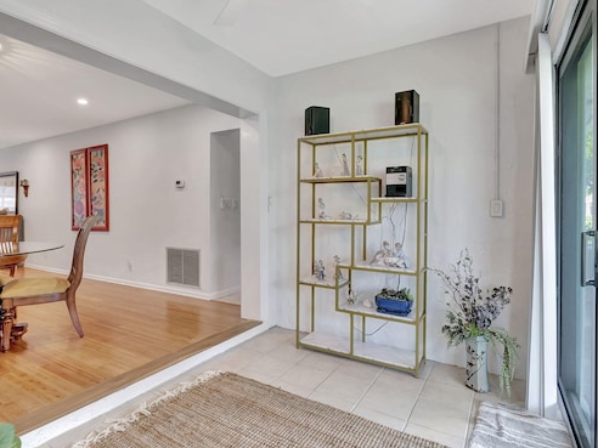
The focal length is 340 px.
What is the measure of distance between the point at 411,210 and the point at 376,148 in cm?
57

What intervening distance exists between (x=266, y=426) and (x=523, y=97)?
254cm

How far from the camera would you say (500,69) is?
2.33m

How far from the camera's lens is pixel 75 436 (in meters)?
1.75

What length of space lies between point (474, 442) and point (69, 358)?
2700mm

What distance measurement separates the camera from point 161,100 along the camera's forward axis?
395 centimetres

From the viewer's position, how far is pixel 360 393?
2185mm

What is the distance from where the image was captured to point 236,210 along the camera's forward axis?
457cm

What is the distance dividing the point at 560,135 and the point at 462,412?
1.63 meters

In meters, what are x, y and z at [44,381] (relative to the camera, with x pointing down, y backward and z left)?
(1.02, -2.22, 1.66)

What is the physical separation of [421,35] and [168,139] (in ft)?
10.7

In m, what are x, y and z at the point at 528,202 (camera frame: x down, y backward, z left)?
(-0.15, -2.31, -1.51)

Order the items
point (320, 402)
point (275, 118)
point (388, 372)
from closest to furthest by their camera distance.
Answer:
point (320, 402)
point (388, 372)
point (275, 118)

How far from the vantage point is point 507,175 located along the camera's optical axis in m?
2.36

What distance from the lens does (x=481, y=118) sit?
2.40m

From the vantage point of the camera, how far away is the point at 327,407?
2019 mm

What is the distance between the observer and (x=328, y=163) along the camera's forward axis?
2975 millimetres

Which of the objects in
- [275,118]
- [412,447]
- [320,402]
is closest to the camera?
[412,447]

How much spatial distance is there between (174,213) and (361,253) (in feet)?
8.76

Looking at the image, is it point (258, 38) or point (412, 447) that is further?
point (258, 38)

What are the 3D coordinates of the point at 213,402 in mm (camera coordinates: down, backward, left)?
(1046, -2043, 507)

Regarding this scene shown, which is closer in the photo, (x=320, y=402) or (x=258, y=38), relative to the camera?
(x=320, y=402)

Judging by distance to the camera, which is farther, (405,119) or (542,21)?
(405,119)
